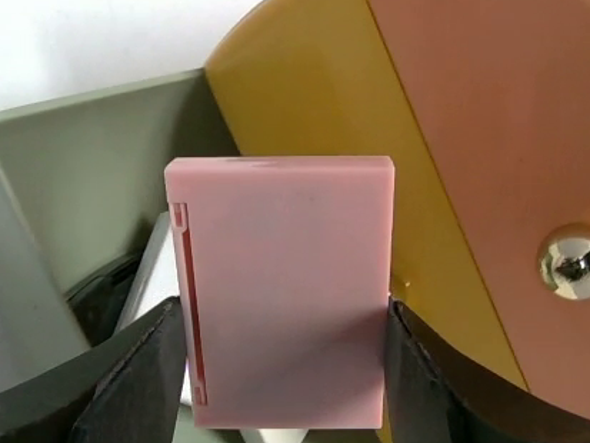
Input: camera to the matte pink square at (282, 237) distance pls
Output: Somewhere near 5.1 in.
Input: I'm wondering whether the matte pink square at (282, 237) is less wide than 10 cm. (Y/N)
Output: Y
